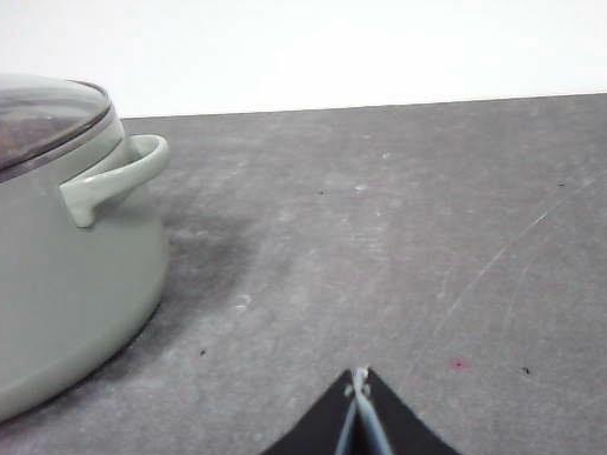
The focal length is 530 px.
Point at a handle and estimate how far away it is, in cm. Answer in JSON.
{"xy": [86, 191], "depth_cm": 26.5}
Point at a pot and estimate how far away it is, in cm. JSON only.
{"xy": [73, 253], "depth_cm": 27.4}
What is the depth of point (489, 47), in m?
0.695
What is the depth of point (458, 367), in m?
0.302
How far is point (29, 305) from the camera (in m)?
0.261
